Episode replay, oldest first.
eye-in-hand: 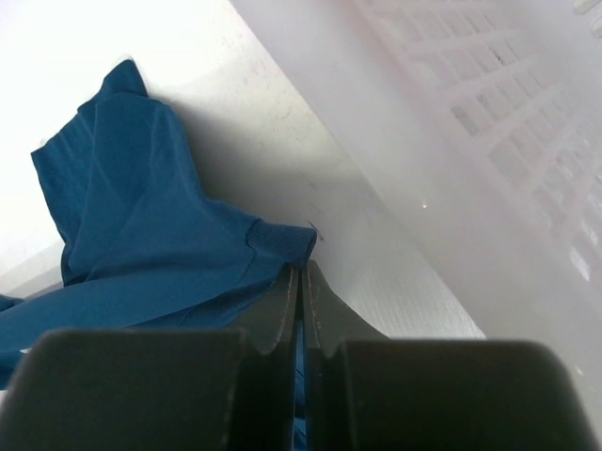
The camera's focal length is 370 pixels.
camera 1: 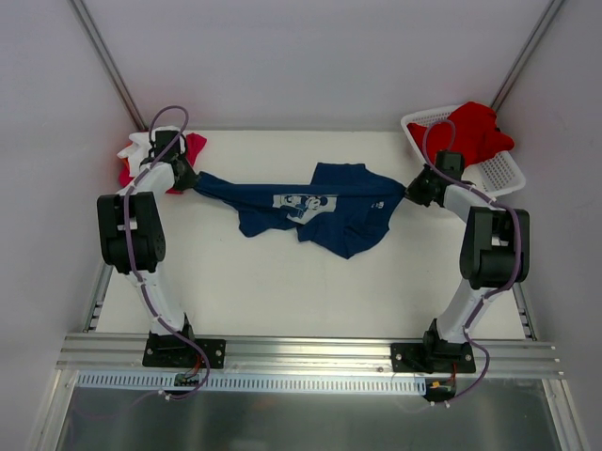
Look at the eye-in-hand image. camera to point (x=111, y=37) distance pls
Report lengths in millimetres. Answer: 233 mm
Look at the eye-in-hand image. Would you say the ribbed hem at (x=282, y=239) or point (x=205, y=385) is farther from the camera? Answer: The ribbed hem at (x=282, y=239)
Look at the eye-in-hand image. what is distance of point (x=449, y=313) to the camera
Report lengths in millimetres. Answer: 166 mm
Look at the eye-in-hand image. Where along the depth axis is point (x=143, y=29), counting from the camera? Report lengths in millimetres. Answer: 217 mm
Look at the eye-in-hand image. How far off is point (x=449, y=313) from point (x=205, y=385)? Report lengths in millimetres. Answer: 157 mm
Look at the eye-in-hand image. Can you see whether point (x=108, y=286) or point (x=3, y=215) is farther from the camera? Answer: Point (x=3, y=215)
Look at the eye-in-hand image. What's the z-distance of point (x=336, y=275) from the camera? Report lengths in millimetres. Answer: 192 mm
